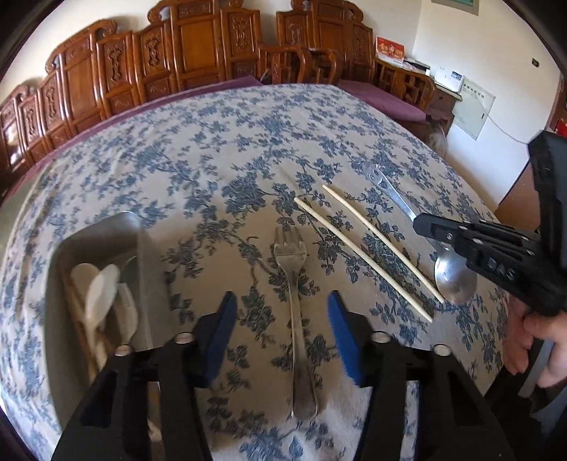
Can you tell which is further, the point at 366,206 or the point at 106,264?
the point at 366,206

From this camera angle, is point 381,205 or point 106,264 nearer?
point 106,264

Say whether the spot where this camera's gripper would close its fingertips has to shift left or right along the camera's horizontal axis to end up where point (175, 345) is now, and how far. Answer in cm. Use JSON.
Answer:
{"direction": "left", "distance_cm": 4.0}

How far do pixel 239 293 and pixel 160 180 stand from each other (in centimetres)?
20.2

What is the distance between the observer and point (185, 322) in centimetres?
16.0

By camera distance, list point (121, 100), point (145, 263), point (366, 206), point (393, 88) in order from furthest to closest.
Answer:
point (393, 88) → point (121, 100) → point (366, 206) → point (145, 263)

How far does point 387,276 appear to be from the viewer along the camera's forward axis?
0.19 metres

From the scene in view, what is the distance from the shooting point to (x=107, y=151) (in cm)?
32.2

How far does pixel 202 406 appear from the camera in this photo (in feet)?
0.40

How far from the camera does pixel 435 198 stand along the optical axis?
0.897 ft

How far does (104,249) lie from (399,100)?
4.621 ft

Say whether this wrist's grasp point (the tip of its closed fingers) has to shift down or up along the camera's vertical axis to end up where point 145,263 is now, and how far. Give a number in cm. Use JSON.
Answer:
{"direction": "up", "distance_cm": 1.9}

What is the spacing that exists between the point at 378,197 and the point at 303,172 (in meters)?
0.10

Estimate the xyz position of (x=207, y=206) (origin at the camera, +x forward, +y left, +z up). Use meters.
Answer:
(0.234, 0.085, 0.039)

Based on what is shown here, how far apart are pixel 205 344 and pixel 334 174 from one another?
10.41 inches

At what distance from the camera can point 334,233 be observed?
0.718 ft

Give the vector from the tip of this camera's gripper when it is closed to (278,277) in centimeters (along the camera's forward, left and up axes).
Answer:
(5.9, 0.4, 0.3)

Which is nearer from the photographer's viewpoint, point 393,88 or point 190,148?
point 190,148

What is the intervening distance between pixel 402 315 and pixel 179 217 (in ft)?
0.82

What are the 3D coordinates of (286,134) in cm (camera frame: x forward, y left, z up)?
(33.3, -0.6, 17.7)

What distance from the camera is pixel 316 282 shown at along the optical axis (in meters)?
0.19

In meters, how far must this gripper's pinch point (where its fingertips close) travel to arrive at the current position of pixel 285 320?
0.05

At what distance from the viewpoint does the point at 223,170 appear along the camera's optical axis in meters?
0.27

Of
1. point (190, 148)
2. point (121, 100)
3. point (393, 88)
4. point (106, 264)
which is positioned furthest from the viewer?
point (393, 88)

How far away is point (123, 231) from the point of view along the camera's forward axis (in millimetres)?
164

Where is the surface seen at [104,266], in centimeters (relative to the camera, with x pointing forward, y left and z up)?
(17.5, 19.2, -2.7)

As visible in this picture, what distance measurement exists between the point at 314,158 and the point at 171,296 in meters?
0.26
